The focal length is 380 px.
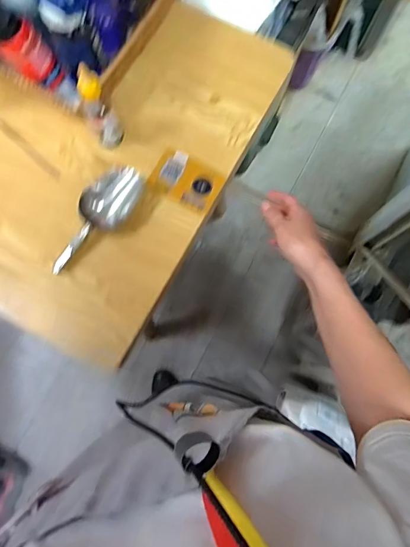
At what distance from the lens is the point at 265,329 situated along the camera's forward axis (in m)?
1.42

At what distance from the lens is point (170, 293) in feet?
4.73

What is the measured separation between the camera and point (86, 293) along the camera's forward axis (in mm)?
662

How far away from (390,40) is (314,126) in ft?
1.93

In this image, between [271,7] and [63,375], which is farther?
[63,375]

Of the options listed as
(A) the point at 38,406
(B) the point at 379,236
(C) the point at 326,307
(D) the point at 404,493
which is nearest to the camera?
(D) the point at 404,493

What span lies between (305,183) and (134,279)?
111.1cm

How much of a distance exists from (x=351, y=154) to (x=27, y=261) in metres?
1.38

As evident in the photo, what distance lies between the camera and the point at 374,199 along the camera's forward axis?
151.5 centimetres

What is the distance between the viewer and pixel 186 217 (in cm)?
68.4

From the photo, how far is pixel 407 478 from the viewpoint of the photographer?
0.27 metres

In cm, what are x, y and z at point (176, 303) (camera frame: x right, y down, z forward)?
(-10.9, 11.3, 144.6)

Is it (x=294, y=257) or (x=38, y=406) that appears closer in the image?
(x=294, y=257)

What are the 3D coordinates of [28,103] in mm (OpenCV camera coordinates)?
(-346, -332, 750)

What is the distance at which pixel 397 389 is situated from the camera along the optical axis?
38.2 cm

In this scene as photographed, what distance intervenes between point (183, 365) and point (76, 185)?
87.7 centimetres

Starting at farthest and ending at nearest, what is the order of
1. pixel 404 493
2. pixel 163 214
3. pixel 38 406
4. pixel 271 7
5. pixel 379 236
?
pixel 38 406 → pixel 379 236 → pixel 271 7 → pixel 163 214 → pixel 404 493

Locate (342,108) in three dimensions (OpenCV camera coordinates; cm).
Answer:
(59.6, -71.4, 165.6)

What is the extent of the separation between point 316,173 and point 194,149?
99.0 cm

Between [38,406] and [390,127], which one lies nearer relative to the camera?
[38,406]

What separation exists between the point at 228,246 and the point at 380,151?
74.3cm

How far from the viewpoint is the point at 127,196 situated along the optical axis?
0.67 meters

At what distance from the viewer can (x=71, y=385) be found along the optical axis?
139.1 cm
